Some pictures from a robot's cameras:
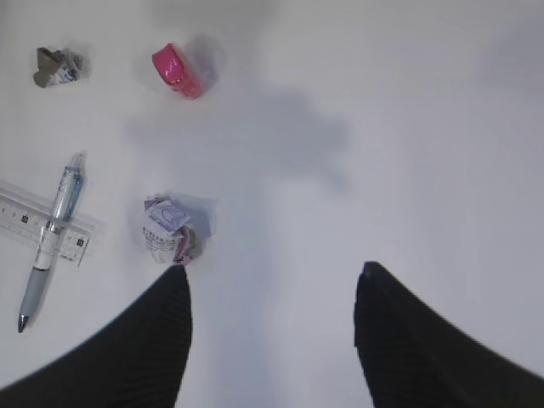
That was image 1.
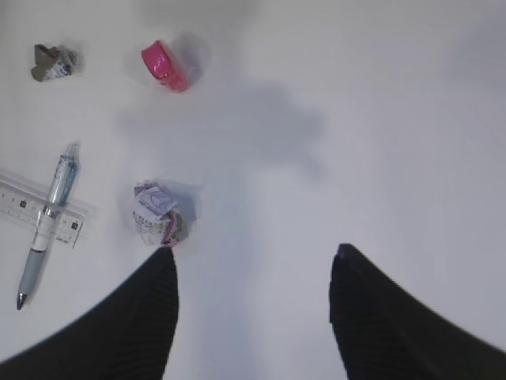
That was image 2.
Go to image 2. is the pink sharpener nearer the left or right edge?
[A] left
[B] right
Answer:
A
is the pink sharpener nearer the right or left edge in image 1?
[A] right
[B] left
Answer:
B
